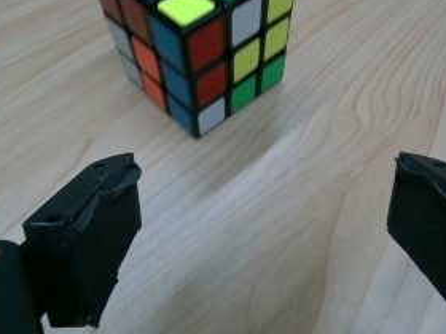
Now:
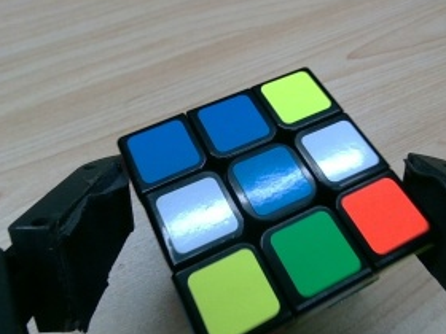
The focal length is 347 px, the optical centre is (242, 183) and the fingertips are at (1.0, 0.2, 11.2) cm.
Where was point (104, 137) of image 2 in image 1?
[64, 37]
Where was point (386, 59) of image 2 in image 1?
out of view
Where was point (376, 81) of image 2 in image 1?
out of view
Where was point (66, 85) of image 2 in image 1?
[16, 11]
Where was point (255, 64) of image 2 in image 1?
out of view
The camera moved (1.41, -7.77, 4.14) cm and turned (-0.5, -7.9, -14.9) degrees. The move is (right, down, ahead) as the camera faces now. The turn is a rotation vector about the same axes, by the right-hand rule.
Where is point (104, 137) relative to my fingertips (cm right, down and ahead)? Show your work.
Same point in image 1: (64, 37)
Lens distortion: small
Without the rotation = (64, 37) rotated by (0.5, 7.9, 14.9) degrees = (160, 8)
Shift in y = 8 - 137 = -129 px
Pixels from centre = 8 - 183 = -175 px
Depth = (focal length × move down - pixels from centre × move ahead) / shift = (347 × (-7.77) - (-175) × 4.14) / (-129) = (-2696.19 - (-724.5)) / (-129) = -1971.69 / (-129) = 15.3 cm
Right of the camera = (x - centre x) × depth / focal length = (104 - 242) × 15.3 / 347 = -6.1 cm
Down from the camera = (y - centre y) × depth / focal length = (137 - 183) × 15.3 / 347 = -2.0 cm
Offset = (right, down, depth) - fingertips = (-6.1, -2.0, 15.3) - (1.0, 0.2, 11.2) = (-7.1, -2.2, 4.1) cm
Would closing now pinch that exact spot? no
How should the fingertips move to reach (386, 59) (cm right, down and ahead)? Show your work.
Same point in image 1: out of view, so can't triangulate
Estimated depth ≈ 17.9 cm
Right of the camera = (x - centre x) × depth / focal length = (386 - 242) × 17.9 / 347 = 7.4 cm
Down from the camera = (y - centre y) × depth / focal length = (59 - 183) × 17.9 / 347 = -6.4 cm
Offset = (right, down, depth) - fingertips = (7.4, -6.4, 17.9) - (1.0, 0.2, 11.2) = (6.4, -6.6, 6.7) cm
Would closing now pinch that exact spot? no
